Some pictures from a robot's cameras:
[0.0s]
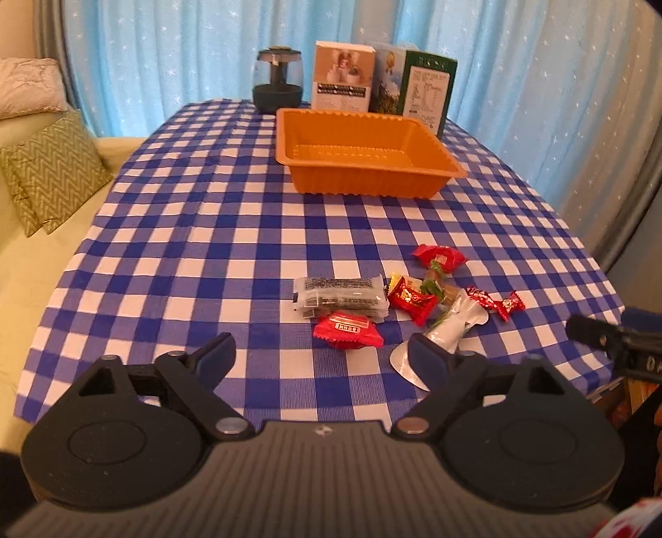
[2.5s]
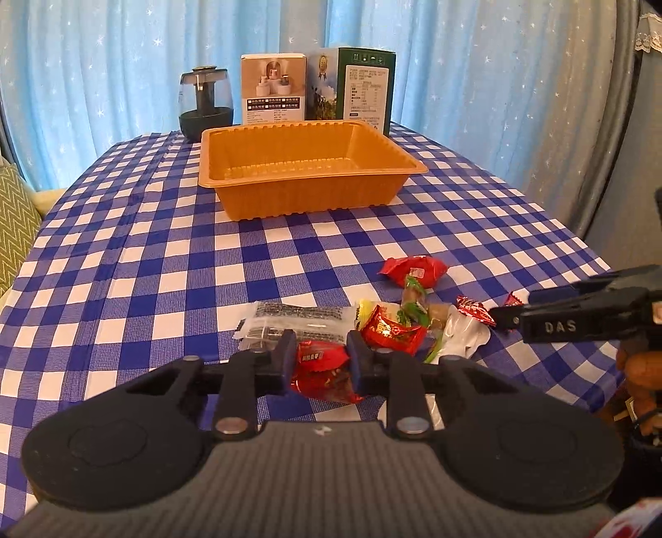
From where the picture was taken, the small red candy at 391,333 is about 21.4 cm away.
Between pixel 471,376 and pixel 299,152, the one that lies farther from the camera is pixel 299,152.
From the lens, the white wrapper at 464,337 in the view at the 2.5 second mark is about 20.8 cm away.
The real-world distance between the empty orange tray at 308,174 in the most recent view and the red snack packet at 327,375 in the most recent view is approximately 23.9 cm.
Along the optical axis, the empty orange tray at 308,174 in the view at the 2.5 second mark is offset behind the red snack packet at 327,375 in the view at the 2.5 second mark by 19.1 cm.
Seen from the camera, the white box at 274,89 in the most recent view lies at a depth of 56.0 cm.
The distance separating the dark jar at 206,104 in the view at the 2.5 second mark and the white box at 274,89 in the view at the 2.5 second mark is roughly 16.4 cm.
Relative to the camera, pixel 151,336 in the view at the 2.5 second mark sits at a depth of 21.8 cm.
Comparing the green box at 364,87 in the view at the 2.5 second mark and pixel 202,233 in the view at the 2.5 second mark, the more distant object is the green box at 364,87 in the view at the 2.5 second mark.
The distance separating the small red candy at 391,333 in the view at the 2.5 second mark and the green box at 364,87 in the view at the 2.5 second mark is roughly 50.3 cm.
